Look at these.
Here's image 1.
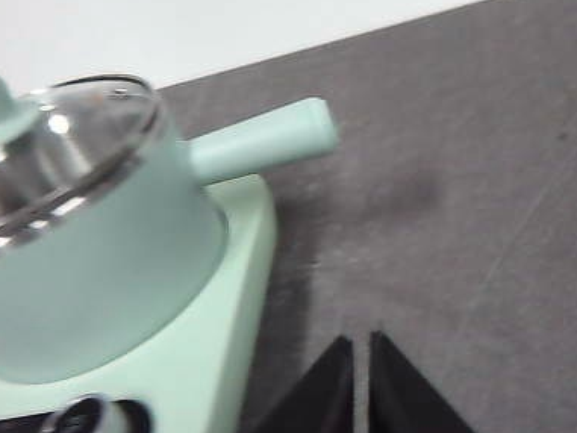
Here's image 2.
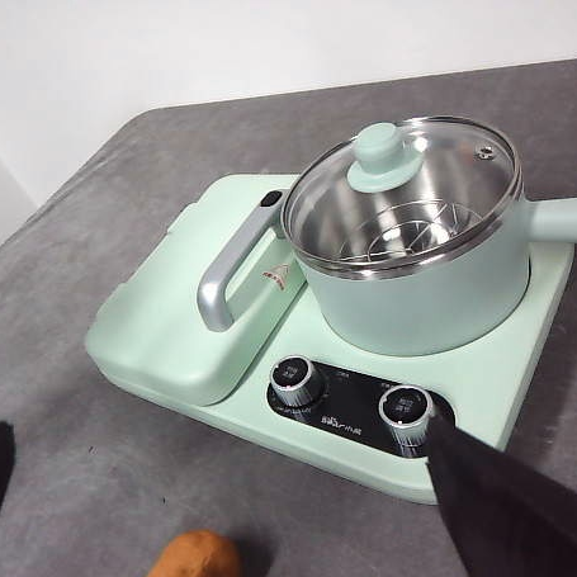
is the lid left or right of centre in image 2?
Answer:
right
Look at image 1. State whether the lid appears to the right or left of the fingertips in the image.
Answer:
left
